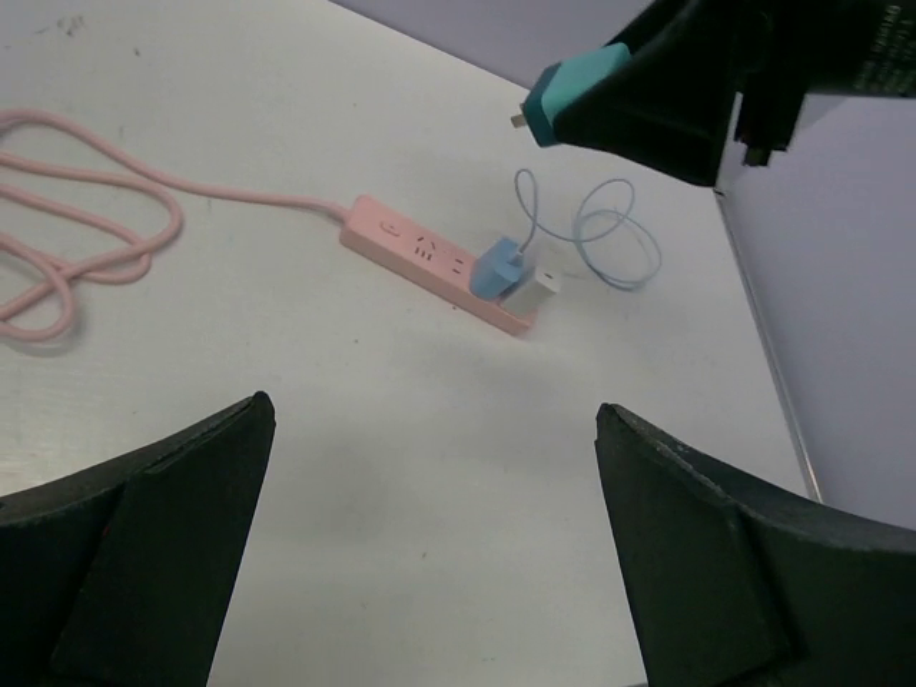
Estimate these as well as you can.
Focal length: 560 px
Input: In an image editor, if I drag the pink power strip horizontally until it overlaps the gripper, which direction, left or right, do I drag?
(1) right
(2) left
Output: (1) right
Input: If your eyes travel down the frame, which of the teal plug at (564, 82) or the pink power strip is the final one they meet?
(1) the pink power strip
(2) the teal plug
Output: (1) the pink power strip
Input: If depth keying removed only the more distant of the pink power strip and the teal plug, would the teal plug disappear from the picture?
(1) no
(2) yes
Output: (1) no
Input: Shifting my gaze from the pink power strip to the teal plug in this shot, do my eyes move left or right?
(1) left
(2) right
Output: (2) right
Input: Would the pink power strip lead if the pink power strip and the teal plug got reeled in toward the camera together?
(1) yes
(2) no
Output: (2) no
